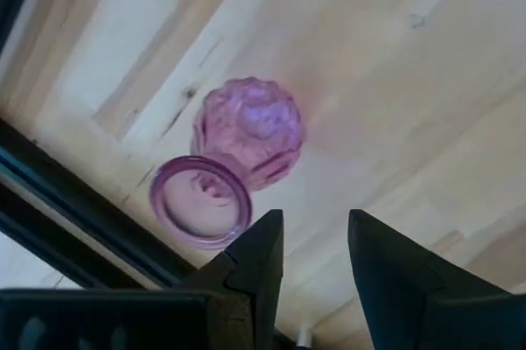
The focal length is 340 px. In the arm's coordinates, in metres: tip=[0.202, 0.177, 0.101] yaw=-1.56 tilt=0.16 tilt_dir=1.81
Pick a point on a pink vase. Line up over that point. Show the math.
Pink vase: pixel (247, 139)
Where the gripper would land: (334, 130)
Offset right in the image ≈ -0.037 m
Offset up in the image ≈ 0.013 m (as if seen from straight overhead; perspective puts the point's pixel below the landing spot)
Image right, in the arm's axes = (cos(yaw), sin(yaw)) = (cos(-1.56), sin(-1.56)) = (0.011, -1.000)
Image up, in the arm's axes = (-sin(yaw), cos(yaw)) = (1.000, 0.011)
Move = offset right × image right + offset up × image up = -0.037 × (0.011, -1.000) + 0.013 × (1.000, 0.011) = (0.013, 0.037) m
New position = tip + move = (0.202, 0.177) + (0.013, 0.037) = (0.215, 0.214) m
Distance to move = √(0.013² + 0.037²) = 0.039 m
Lined up before the move (within 0.02 m)? 0.039 ≥ 0.02, so no
